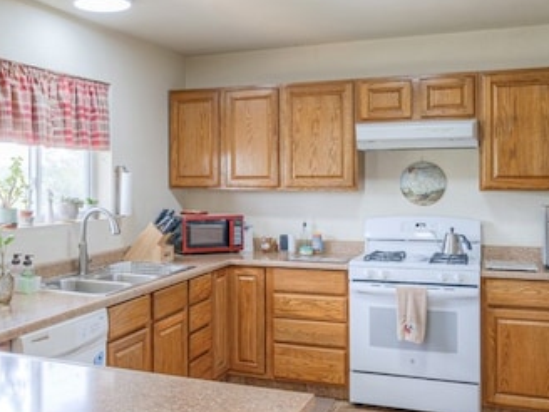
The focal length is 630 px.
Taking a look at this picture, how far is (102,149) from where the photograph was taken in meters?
3.83

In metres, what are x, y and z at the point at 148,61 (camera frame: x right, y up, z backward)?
(-0.89, 1.01, -4.38)

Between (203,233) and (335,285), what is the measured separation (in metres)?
0.98

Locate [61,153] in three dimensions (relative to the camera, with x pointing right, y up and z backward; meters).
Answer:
(-1.25, 0.31, -3.58)

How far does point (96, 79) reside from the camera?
3.76 meters

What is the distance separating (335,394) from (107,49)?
2.66 meters

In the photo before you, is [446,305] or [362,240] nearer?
[446,305]

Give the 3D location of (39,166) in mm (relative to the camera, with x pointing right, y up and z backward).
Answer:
(-1298, 220, -3368)

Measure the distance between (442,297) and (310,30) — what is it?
1.85m

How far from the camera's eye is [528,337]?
149 inches

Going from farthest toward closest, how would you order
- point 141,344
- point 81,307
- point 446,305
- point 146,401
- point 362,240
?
point 362,240 → point 446,305 → point 141,344 → point 81,307 → point 146,401

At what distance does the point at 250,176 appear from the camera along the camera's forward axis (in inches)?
177

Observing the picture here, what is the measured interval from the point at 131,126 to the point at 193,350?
5.06ft

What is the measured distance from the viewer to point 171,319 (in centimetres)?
344

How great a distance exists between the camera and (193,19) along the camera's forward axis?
12.3ft

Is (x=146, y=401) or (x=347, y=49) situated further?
(x=347, y=49)

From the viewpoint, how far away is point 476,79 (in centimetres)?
410

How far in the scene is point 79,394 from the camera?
4.72ft

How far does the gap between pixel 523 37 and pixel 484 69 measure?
29 cm

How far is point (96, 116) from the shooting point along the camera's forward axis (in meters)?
3.74

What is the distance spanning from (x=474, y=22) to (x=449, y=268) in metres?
1.51

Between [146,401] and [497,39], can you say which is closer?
[146,401]

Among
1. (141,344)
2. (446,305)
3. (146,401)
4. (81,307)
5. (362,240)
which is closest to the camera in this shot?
(146,401)
